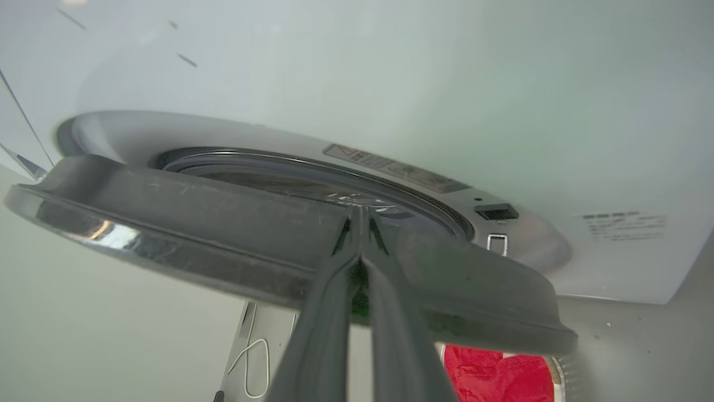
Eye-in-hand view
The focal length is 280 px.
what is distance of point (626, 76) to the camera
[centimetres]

It's about 6.3 centimetres away.

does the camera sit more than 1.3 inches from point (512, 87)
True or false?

True

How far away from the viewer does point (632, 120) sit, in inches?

2.9 inches or so.

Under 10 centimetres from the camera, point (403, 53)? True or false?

True

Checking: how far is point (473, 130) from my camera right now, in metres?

Its depth is about 0.096 metres.

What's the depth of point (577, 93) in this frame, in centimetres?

7.1 centimetres, roughly.

